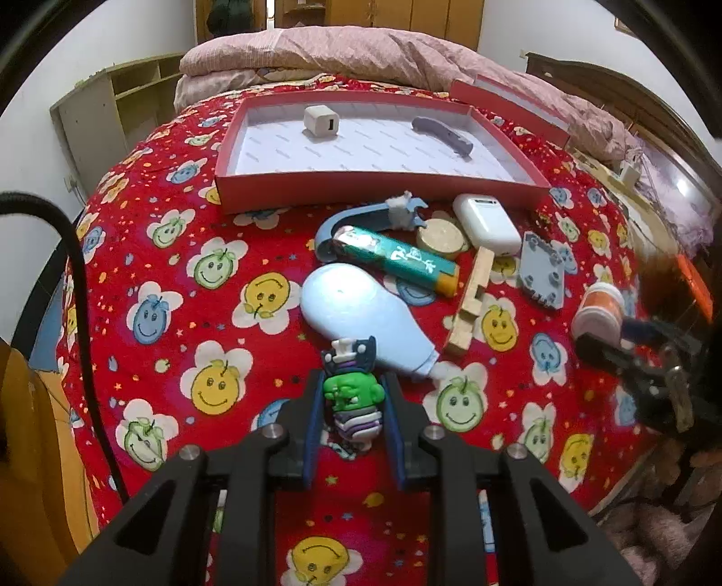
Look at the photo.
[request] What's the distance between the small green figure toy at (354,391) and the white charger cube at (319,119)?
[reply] roughly 23.7cm
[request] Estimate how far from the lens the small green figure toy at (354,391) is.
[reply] It's 10.5cm away.
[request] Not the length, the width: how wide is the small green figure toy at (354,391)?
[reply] Something like 2.3cm.
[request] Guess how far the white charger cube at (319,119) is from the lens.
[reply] That's 21.3cm.
